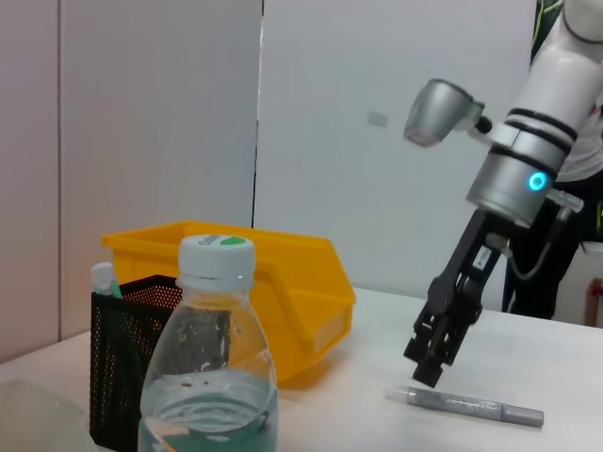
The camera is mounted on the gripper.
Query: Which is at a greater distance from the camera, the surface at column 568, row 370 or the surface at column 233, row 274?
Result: the surface at column 568, row 370
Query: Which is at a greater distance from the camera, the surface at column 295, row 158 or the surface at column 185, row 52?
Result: the surface at column 295, row 158
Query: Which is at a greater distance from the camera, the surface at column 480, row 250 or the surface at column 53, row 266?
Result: the surface at column 53, row 266
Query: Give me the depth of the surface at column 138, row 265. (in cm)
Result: 53.3 cm
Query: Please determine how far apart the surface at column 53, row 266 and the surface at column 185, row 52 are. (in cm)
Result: 31.5 cm
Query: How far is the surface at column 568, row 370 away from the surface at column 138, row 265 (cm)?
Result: 45.0 cm
